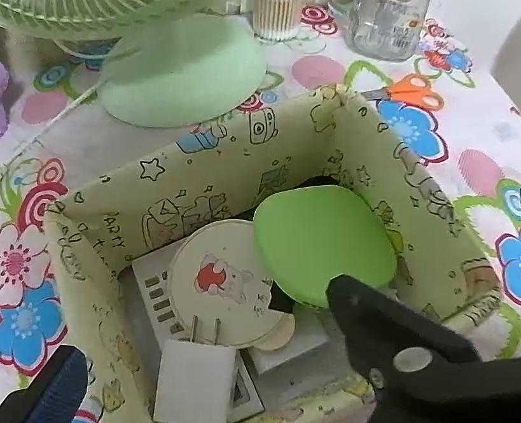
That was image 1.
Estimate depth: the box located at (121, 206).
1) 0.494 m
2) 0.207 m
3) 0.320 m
2)
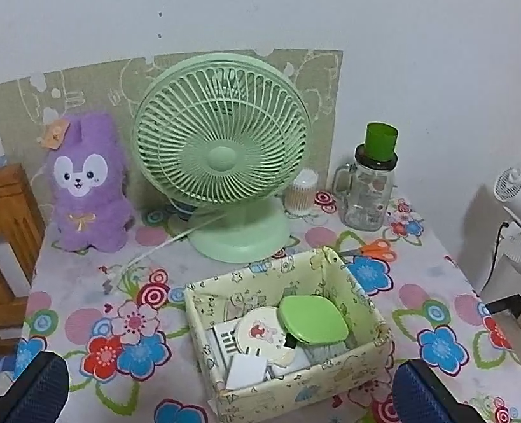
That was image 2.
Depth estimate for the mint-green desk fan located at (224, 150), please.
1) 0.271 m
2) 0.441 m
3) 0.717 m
2)
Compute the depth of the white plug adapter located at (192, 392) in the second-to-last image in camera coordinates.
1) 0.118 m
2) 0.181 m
2)
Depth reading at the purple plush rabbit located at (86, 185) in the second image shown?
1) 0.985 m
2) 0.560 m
2)
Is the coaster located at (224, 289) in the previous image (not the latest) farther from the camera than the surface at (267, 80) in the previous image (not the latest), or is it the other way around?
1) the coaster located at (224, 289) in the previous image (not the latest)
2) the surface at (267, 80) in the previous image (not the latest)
2)
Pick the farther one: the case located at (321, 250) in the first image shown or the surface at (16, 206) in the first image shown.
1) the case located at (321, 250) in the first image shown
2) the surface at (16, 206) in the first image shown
2)
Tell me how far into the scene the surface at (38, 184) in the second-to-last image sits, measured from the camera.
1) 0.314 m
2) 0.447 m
1)
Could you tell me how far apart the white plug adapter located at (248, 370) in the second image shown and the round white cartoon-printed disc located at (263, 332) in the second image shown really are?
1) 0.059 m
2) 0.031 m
1)
